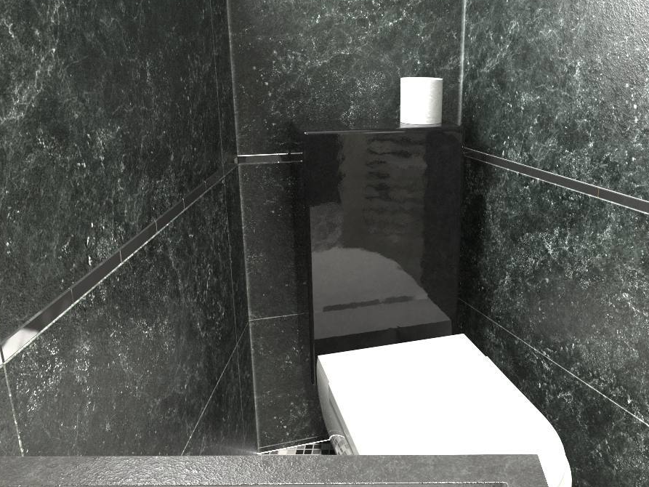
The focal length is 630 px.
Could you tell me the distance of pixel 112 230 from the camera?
1.14 metres

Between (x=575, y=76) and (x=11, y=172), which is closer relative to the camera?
(x=11, y=172)

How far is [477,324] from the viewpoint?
2182 mm

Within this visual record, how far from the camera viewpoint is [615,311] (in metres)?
1.54

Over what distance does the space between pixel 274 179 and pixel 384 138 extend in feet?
1.34

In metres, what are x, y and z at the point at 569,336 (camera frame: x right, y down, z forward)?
(0.69, 0.27, 1.73)

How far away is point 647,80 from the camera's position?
1354 millimetres

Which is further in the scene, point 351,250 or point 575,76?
point 351,250

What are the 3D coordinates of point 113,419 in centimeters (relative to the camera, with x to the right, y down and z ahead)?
(-36, 30, 115)

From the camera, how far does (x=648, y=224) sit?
4.61 ft

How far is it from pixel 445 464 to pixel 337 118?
5.08ft

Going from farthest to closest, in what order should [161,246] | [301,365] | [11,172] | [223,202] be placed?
[301,365] → [223,202] → [161,246] → [11,172]

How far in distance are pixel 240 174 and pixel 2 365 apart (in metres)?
1.24

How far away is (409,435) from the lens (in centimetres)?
149

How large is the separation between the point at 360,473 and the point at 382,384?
1141mm

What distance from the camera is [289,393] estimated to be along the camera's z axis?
2.29m

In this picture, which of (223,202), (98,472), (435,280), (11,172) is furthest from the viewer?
(435,280)

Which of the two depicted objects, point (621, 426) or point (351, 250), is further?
point (351, 250)

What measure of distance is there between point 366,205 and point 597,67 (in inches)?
29.2

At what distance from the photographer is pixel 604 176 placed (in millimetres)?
1518

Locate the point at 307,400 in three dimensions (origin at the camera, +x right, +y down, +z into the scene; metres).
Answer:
(-0.06, 0.56, 2.31)

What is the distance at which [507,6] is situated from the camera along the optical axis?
179 cm

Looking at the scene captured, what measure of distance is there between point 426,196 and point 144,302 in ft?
3.08
